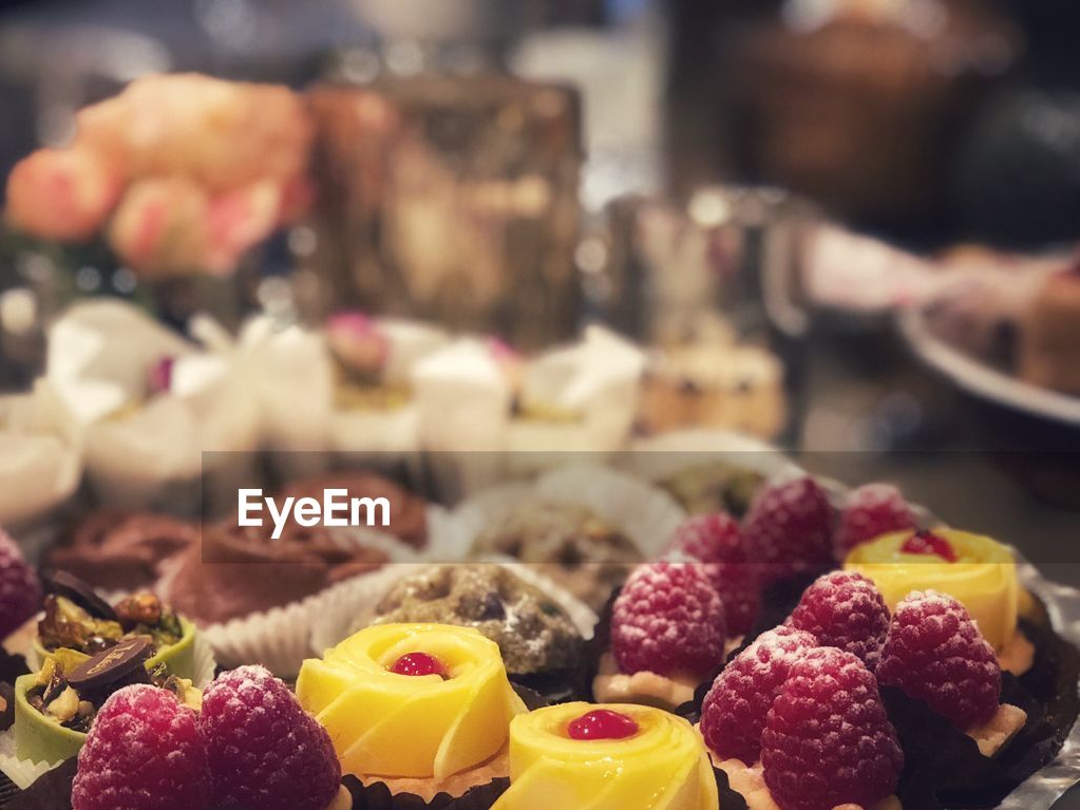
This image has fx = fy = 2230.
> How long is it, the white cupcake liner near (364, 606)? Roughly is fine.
Approximately 5 centimetres
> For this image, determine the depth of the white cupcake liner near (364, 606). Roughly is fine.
Approximately 41 centimetres
